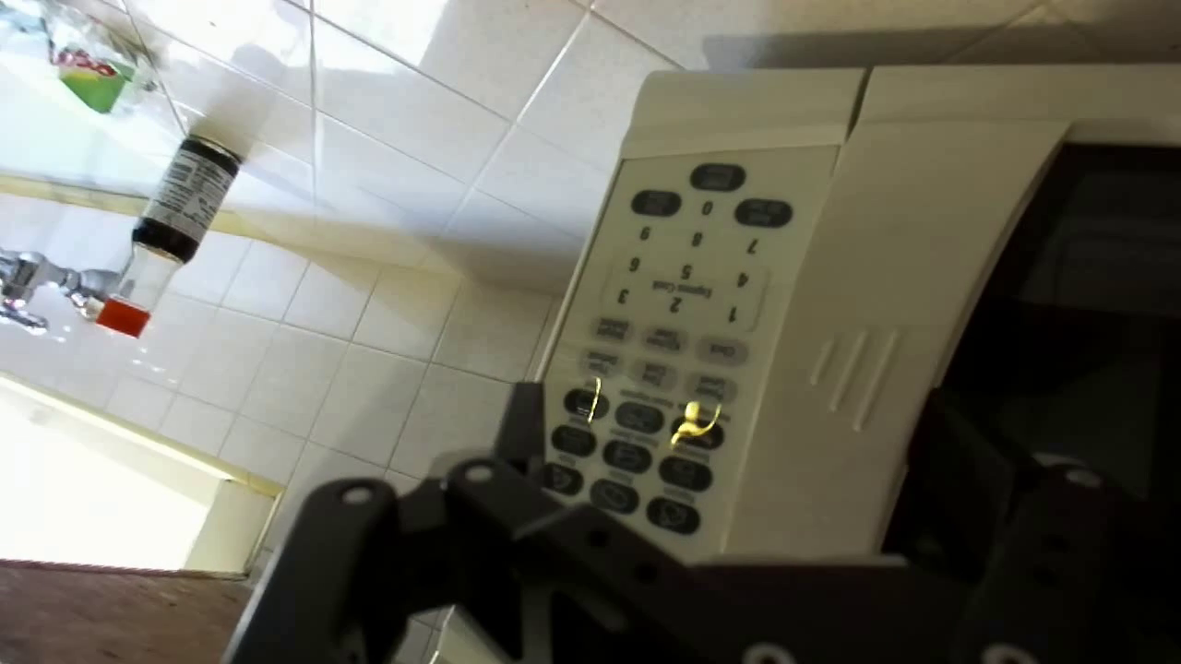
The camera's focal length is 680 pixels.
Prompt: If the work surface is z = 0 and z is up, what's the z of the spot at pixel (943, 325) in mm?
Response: 114 mm

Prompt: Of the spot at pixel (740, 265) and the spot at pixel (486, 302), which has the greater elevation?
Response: the spot at pixel (740, 265)

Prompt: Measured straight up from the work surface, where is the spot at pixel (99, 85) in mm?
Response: 25 mm

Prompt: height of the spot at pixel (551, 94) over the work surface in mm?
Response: 0 mm

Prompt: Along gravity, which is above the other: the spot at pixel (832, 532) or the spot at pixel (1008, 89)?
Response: the spot at pixel (832, 532)

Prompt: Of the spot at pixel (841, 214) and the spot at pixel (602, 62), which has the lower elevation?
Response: the spot at pixel (602, 62)

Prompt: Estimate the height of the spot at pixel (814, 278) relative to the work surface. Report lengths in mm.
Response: 108 mm

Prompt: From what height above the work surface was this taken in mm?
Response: 180 mm

